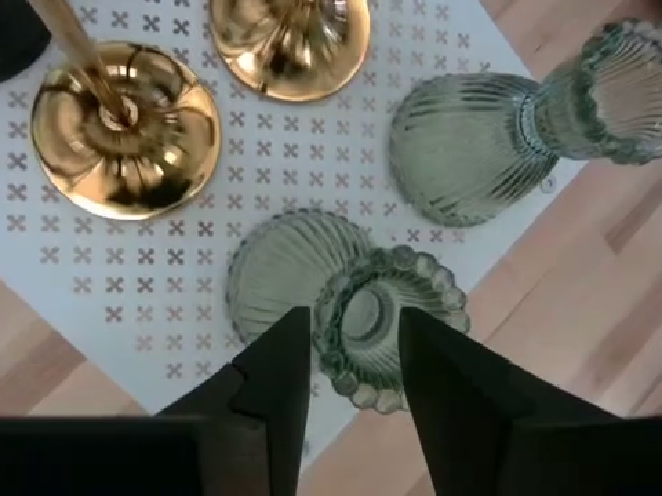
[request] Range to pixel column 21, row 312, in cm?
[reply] Approx. 30.5 cm.
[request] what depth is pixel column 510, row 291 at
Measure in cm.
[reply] Approx. 41.7 cm.
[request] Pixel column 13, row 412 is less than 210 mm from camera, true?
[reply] No.
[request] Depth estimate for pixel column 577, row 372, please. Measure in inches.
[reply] Approx. 17.3 in.
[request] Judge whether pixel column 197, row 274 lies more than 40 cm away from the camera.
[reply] No.
